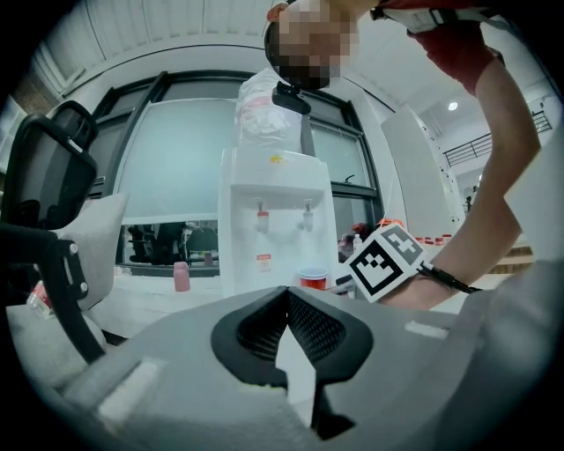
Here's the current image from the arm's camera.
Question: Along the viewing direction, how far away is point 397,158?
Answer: around 104.3 cm

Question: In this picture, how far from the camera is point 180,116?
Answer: around 82.1 cm

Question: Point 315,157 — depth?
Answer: around 119.2 cm

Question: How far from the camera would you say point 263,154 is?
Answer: around 30.1 cm

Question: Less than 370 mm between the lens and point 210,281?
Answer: no

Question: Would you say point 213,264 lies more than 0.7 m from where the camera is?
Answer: yes

